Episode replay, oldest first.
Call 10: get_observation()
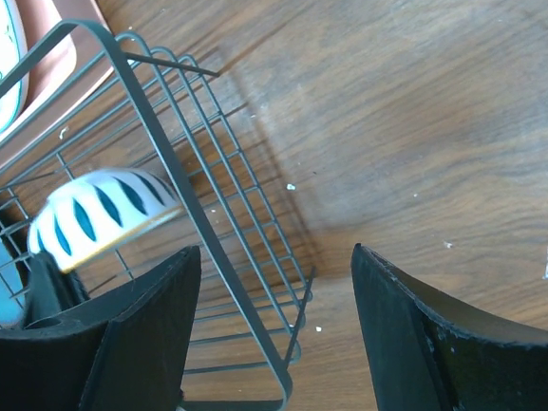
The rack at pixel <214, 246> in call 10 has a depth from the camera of 20cm.
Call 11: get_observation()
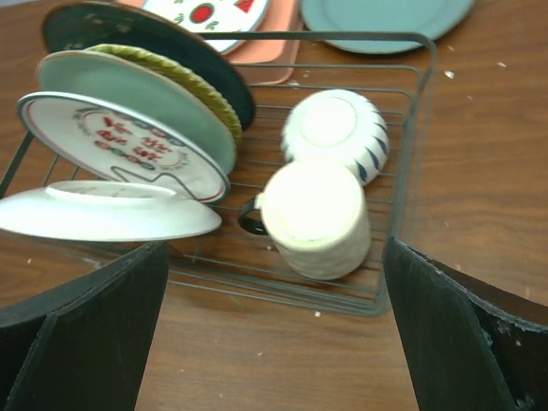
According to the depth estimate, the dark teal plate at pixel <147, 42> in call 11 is 32cm from the camera.
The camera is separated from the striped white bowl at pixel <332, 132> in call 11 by 35cm.
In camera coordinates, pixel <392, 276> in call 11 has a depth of 14cm.
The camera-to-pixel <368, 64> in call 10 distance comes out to 24cm.
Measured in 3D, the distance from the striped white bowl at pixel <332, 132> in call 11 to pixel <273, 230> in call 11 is 12cm.
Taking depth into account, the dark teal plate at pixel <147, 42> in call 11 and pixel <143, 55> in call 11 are 2cm apart.
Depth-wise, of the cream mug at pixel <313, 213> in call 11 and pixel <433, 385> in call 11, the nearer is pixel <433, 385> in call 11.
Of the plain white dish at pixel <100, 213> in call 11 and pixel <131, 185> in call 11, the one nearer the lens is the plain white dish at pixel <100, 213> in call 11.
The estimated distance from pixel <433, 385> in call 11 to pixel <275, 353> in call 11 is 28cm.
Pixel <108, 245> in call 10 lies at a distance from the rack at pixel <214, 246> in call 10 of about 8cm.
